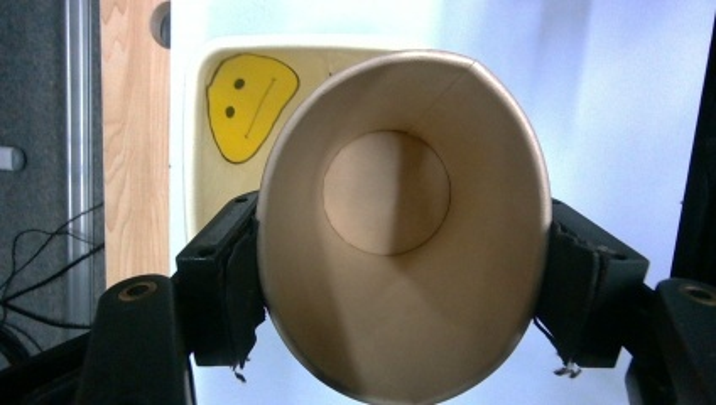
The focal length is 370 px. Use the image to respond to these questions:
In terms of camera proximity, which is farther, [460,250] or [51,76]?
[51,76]

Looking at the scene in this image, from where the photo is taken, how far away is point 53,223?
45.85 inches

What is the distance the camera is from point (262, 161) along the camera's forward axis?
30.3 cm

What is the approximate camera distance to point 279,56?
0.760 feet

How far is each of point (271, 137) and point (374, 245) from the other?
19.2 centimetres

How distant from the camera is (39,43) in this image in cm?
108.3

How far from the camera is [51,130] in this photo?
3.668 feet

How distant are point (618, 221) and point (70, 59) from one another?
4.576 ft

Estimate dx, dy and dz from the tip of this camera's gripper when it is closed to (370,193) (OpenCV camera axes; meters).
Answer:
(-0.005, -0.011, 0.025)

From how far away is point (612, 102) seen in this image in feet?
1.07

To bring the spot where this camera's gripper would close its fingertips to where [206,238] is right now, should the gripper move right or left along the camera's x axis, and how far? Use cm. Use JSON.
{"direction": "left", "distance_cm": 3.9}

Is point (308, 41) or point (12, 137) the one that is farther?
point (12, 137)

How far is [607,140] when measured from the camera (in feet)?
1.08

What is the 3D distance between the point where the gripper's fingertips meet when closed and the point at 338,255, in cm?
2.4

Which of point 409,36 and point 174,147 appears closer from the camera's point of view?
point 409,36

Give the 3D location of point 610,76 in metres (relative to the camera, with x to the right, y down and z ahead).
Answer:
(0.225, -0.113, 0.324)

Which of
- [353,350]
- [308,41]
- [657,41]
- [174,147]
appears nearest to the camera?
[353,350]

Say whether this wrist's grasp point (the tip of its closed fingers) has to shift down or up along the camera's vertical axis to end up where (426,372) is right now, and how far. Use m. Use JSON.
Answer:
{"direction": "down", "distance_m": 0.030}

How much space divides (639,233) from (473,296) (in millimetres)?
335

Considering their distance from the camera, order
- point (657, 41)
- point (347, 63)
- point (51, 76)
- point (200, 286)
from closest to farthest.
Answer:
1. point (200, 286)
2. point (347, 63)
3. point (657, 41)
4. point (51, 76)

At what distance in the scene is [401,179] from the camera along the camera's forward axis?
13.5cm

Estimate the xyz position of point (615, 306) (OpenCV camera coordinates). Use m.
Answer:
(0.044, 0.018, 0.062)

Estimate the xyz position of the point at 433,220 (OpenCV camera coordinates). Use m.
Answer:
(0.028, 0.006, 0.137)

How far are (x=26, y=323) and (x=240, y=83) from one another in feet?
4.92

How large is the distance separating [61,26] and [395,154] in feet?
4.53

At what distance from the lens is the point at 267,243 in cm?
8.0

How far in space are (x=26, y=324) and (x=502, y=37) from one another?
1633 mm
